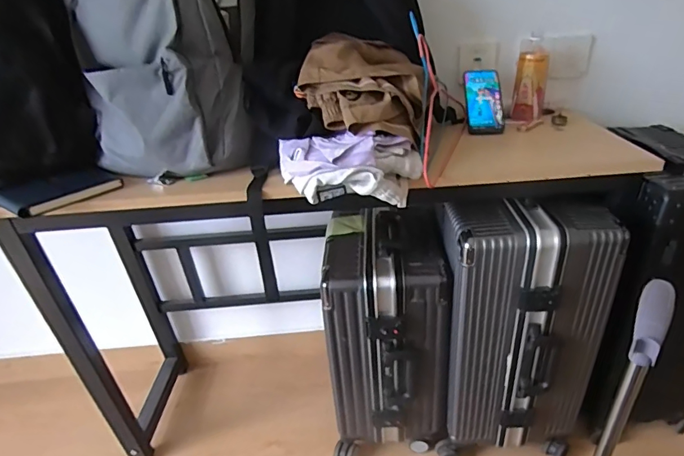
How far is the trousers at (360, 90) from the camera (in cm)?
76.3
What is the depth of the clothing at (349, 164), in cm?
71.7
